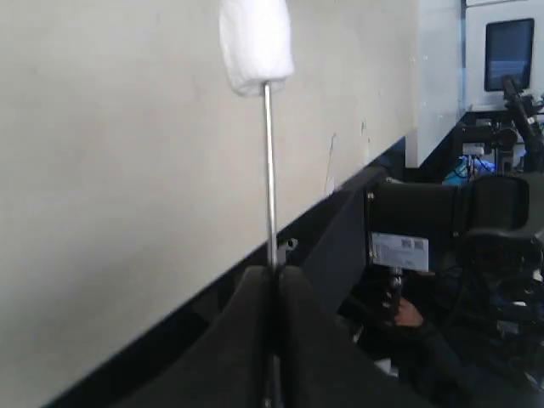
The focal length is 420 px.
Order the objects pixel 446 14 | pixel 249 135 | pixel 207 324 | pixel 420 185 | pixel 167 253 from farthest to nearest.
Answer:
pixel 446 14
pixel 420 185
pixel 249 135
pixel 207 324
pixel 167 253

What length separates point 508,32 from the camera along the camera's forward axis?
54.21 inches

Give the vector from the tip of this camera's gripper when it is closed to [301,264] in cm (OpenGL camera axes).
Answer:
(2.5, -3.6, -23.9)

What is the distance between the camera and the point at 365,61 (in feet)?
1.734

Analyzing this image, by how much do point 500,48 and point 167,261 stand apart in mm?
1520

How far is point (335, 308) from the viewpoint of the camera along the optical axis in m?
0.428

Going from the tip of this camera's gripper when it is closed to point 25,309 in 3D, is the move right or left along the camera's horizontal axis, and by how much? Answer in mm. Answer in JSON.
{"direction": "left", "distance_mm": 95}

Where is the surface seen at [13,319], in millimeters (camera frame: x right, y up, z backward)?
(-96, -50, -157)

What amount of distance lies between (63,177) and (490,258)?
38.5cm

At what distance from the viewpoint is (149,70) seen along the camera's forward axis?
213 millimetres

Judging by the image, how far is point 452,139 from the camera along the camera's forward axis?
1410 millimetres

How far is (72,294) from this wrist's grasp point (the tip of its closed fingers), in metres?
0.105

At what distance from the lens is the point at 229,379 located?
0.065 m

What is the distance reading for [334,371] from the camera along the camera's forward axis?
2.70 inches

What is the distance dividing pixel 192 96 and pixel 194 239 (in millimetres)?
83

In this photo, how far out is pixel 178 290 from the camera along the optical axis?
0.237 meters

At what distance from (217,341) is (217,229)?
0.189m

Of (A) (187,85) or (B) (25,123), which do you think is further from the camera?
(A) (187,85)

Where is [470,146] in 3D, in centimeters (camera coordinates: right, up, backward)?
(66.4, 12.8, -140.1)

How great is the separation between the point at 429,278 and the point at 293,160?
0.225 m

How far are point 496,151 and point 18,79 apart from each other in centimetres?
147.8

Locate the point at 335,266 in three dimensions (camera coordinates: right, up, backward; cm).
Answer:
(6.4, -8.1, -41.6)

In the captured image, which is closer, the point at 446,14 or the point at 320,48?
the point at 320,48

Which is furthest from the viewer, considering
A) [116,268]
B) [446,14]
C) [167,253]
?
[446,14]

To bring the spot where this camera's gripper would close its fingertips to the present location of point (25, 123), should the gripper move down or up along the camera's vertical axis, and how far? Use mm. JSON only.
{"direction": "up", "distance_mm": 55}

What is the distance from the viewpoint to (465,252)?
417 mm

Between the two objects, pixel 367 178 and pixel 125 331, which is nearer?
pixel 125 331
